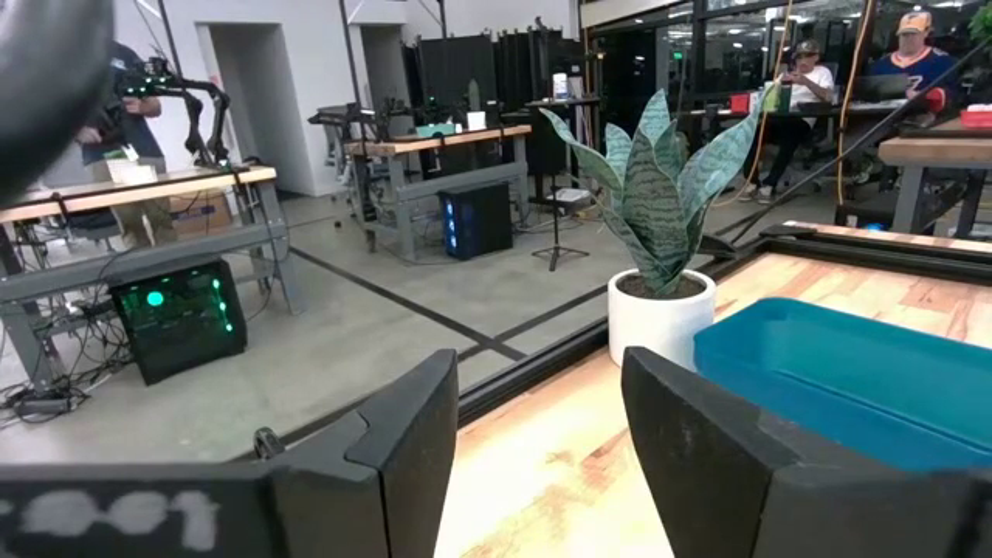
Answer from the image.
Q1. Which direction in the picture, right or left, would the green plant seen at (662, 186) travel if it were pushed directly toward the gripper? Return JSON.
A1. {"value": "left"}

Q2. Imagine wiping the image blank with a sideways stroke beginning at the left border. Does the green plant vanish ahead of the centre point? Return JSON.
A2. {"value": "no"}

